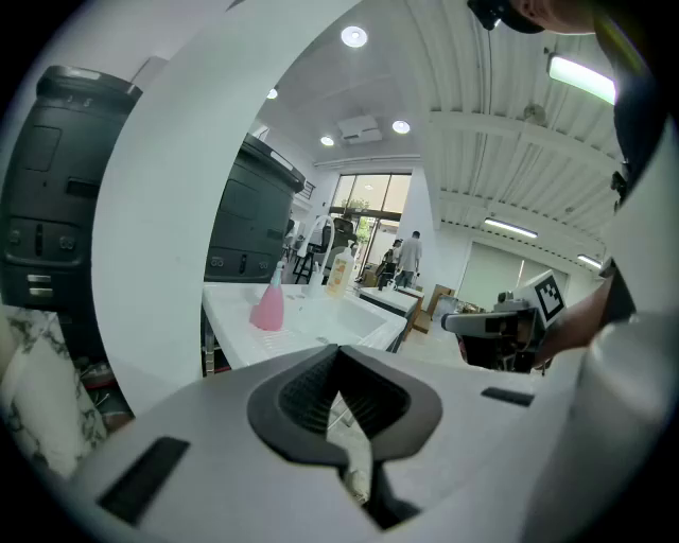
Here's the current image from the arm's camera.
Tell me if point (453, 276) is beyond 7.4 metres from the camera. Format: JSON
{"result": false}
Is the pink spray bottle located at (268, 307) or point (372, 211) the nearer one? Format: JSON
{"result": "pink spray bottle located at (268, 307)"}
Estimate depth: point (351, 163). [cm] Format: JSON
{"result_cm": 577.0}
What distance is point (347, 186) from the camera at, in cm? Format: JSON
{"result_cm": 630.2}
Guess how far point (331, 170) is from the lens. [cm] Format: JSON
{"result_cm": 646.8}
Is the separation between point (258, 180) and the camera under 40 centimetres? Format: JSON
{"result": false}
